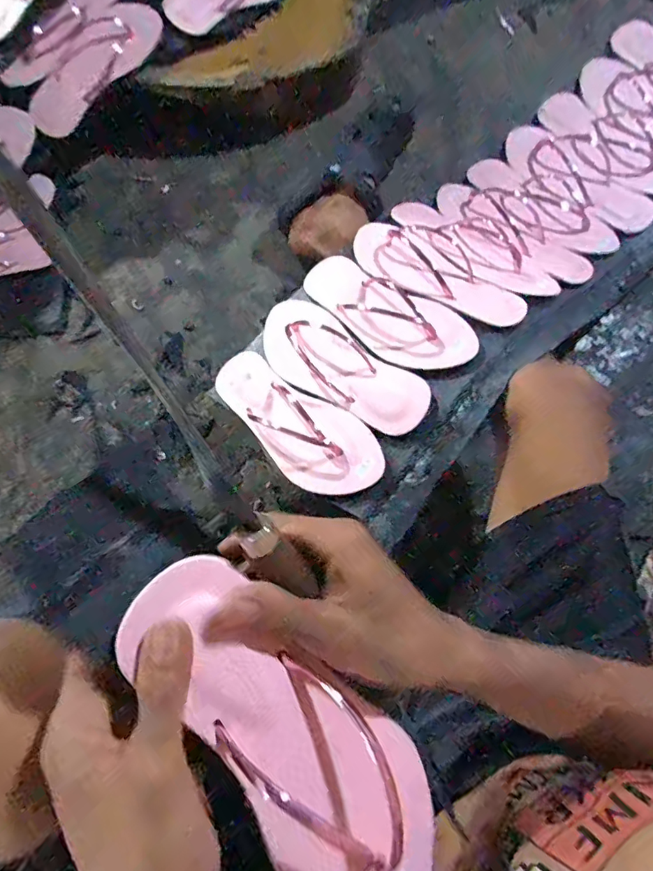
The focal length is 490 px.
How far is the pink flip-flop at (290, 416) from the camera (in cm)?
55.9
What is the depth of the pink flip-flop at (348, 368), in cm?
56.8
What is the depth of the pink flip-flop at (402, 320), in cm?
57.5
